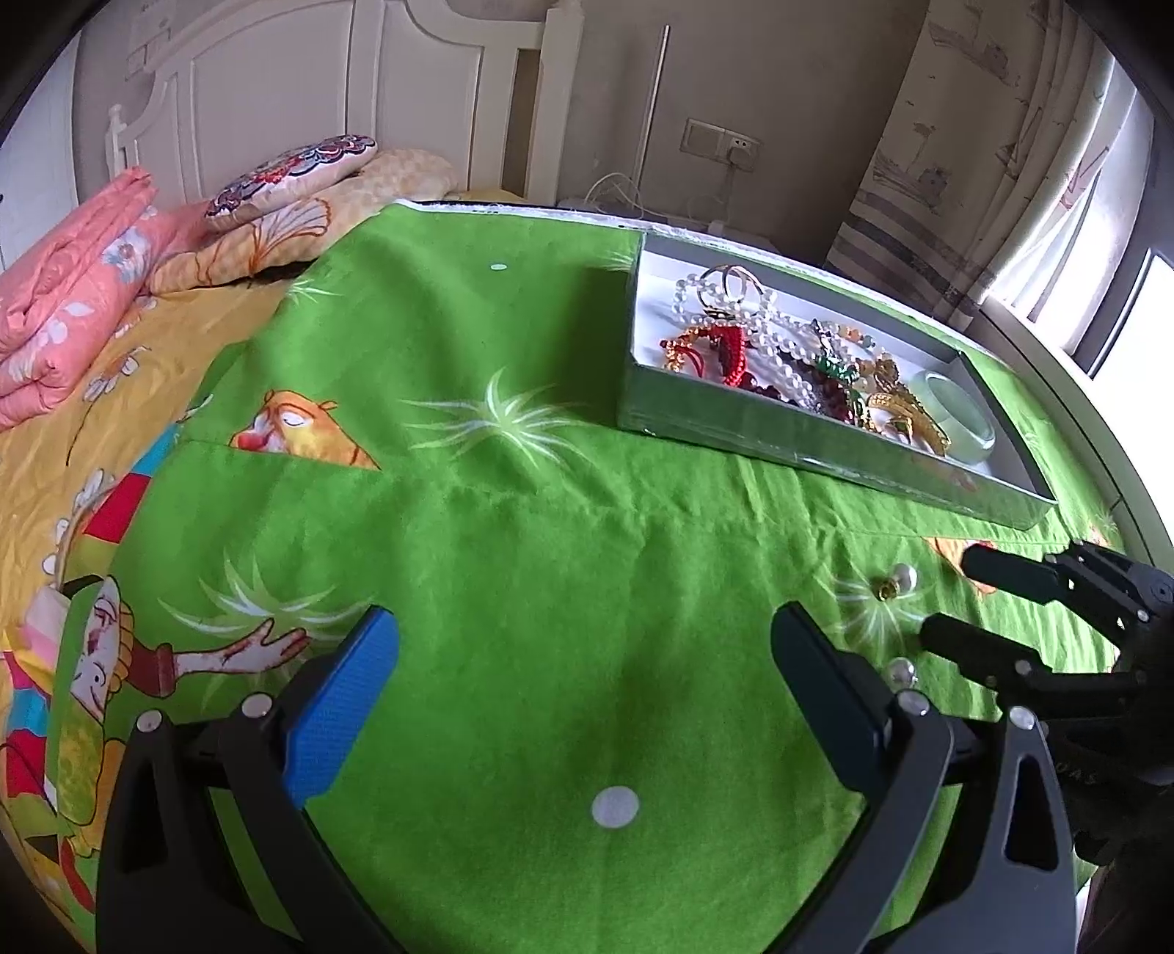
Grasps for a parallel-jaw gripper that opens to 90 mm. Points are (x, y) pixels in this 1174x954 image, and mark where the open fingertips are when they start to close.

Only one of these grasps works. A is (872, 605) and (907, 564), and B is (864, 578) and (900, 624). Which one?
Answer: A

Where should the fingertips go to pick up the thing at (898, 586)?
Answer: [[879, 562], [910, 609]]

